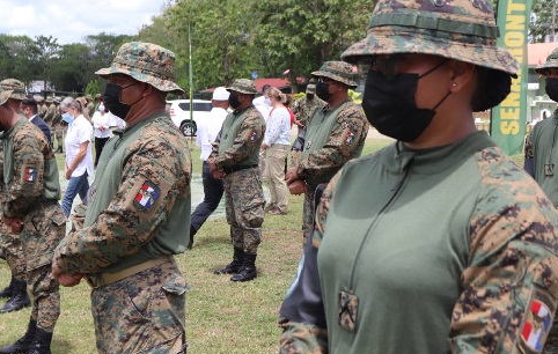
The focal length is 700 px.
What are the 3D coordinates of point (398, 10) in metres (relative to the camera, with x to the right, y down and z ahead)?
(0.31, -0.43, 1.80)

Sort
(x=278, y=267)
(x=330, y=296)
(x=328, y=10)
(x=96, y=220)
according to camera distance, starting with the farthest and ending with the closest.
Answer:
(x=328, y=10) → (x=278, y=267) → (x=96, y=220) → (x=330, y=296)

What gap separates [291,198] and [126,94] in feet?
33.9

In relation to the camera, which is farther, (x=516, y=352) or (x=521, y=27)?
(x=521, y=27)

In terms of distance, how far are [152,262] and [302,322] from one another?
161 centimetres

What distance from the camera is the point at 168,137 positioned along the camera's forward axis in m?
3.53

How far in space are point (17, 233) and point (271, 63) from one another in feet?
89.6

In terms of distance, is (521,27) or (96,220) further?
(521,27)

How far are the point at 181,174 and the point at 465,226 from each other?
2103mm

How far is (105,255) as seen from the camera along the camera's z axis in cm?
333

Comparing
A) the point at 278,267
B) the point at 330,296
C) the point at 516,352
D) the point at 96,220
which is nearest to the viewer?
the point at 516,352

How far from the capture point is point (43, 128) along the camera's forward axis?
8181 millimetres

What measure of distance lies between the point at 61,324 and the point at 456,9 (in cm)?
557

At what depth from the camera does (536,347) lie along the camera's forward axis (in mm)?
1605

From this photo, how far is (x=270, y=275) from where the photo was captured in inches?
318

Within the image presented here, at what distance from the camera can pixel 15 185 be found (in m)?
5.58

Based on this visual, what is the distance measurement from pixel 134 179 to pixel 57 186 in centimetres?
275

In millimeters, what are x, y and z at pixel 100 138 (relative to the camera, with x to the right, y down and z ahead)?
(-4153, -904, 16330)

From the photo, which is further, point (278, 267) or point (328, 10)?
point (328, 10)

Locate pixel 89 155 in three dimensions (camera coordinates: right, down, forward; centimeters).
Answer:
(-277, -32, 1032)

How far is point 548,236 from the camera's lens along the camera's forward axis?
1601 millimetres

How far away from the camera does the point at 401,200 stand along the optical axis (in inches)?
71.6

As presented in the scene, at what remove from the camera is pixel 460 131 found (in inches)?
72.6
